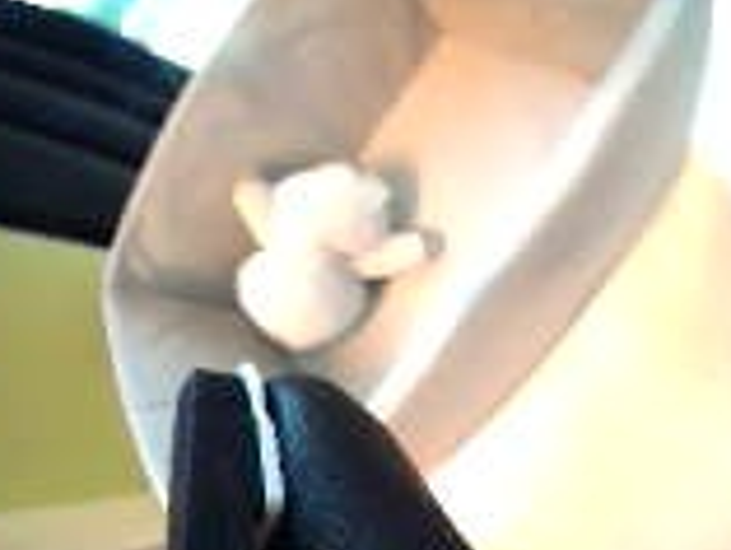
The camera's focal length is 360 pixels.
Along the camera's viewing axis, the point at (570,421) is 8.2 inches out.
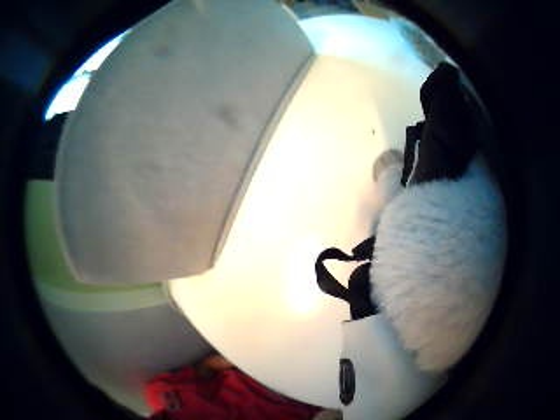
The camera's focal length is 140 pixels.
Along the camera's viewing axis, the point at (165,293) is 12.9 inches out.
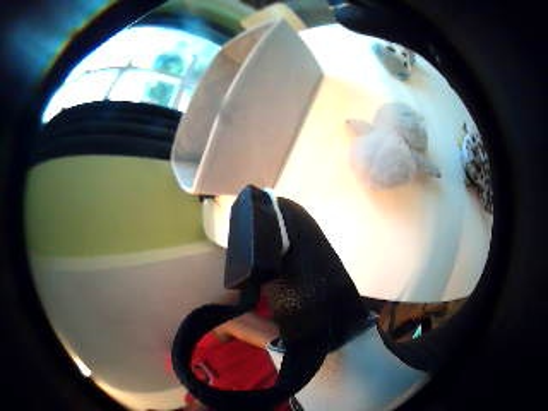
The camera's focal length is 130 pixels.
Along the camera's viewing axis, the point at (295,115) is 8.2 inches out.
